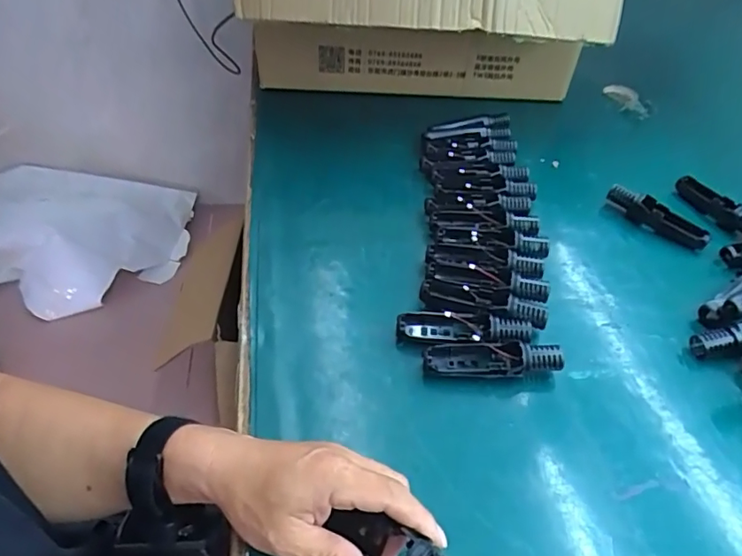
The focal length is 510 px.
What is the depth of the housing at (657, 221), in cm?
60.3
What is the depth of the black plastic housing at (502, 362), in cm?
45.5
